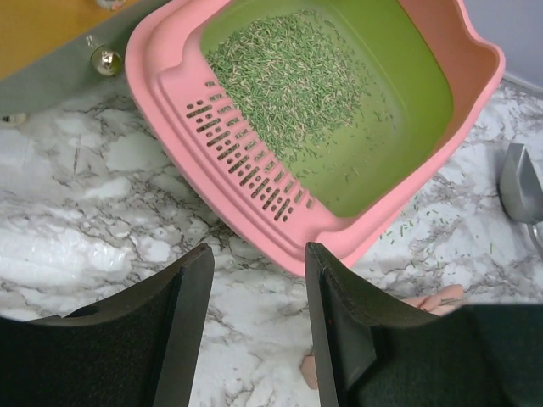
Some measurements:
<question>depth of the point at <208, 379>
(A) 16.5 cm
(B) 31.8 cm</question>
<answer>B</answer>
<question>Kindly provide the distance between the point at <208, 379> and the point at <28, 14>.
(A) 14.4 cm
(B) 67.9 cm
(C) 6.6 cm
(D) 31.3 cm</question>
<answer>D</answer>
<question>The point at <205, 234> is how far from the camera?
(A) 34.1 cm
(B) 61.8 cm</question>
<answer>A</answer>
